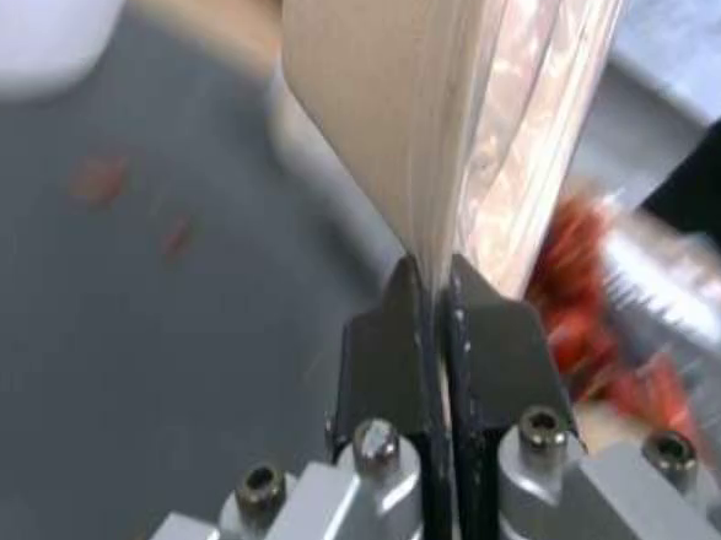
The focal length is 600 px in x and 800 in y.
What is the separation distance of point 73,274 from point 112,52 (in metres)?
0.17

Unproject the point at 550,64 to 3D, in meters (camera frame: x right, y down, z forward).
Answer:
(0.056, -0.045, 0.172)

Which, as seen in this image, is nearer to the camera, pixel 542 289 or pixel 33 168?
pixel 33 168

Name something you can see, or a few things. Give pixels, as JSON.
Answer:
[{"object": "beige shallow bowl", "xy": [419, 22]}]

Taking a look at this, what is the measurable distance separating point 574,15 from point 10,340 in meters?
0.18

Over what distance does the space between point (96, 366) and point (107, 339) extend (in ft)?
0.04

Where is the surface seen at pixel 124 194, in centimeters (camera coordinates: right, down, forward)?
(-10.2, -2.5, 26.2)

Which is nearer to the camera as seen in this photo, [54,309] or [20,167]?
[54,309]

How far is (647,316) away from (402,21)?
0.36m

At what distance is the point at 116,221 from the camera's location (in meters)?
0.25

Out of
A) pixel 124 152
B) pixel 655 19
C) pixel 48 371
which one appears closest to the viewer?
pixel 48 371

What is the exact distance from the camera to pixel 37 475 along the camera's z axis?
163mm

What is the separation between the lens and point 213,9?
48.8 cm

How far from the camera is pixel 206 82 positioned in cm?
38.2

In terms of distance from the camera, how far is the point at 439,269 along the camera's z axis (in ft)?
0.46

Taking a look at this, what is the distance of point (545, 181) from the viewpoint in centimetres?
17.5

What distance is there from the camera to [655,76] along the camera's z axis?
2.49 meters

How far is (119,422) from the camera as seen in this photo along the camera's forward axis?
186mm
